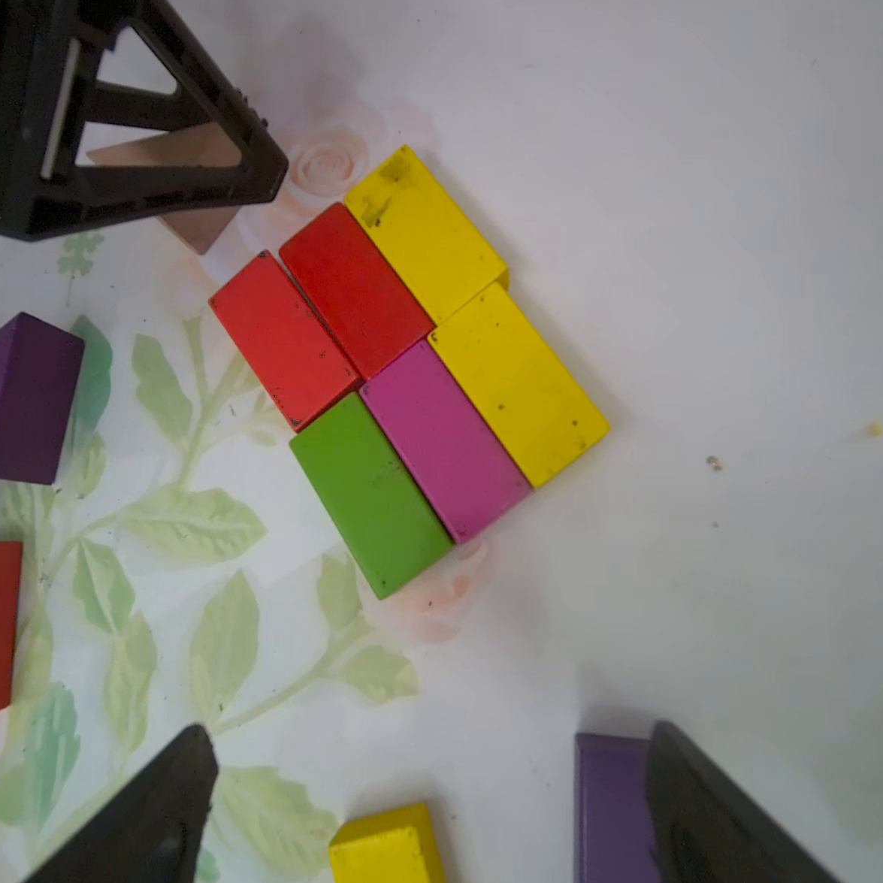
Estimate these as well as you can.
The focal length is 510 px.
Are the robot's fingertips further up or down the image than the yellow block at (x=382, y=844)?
up
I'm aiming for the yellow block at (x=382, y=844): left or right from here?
left
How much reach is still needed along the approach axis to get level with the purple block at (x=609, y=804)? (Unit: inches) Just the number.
1.0
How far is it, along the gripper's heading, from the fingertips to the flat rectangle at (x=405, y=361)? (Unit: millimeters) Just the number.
105
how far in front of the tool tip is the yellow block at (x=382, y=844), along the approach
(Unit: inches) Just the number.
1.0
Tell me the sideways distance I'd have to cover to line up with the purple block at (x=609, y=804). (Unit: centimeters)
5.1 right
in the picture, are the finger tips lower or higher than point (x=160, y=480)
lower
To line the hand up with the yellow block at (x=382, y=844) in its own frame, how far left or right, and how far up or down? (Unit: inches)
0.6 left, then 3.1 down
